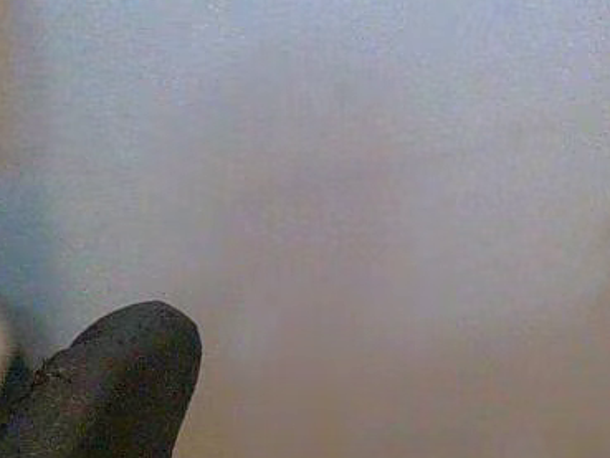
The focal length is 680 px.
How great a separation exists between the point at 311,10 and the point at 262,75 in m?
0.048

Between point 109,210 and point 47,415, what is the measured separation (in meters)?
0.409

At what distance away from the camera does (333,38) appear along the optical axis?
41.8 cm

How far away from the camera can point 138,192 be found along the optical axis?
457 mm

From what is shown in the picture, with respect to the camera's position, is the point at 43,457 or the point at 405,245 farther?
the point at 405,245

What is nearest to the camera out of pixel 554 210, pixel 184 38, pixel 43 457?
pixel 43 457

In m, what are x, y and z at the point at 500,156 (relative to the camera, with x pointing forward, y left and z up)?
(0.473, -0.138, 0.051)

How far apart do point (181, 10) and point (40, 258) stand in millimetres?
196

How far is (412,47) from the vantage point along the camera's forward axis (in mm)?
426

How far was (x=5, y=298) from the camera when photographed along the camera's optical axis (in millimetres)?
486

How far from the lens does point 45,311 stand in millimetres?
495

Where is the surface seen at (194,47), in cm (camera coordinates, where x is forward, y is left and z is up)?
(41.1, 6.4, 10.5)

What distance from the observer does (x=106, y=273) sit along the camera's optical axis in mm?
486

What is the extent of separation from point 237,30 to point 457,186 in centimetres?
18.5

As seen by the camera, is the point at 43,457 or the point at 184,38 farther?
the point at 184,38

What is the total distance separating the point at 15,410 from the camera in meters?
0.070

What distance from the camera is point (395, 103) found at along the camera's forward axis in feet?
1.460

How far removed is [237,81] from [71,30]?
0.095 m

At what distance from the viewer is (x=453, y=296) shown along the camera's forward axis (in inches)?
21.10

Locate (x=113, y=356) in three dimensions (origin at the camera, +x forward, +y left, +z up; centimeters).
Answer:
(7.9, 2.2, -1.5)

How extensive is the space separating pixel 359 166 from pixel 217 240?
113 mm

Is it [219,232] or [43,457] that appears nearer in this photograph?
[43,457]

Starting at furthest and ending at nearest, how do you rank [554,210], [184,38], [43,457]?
[554,210] → [184,38] → [43,457]
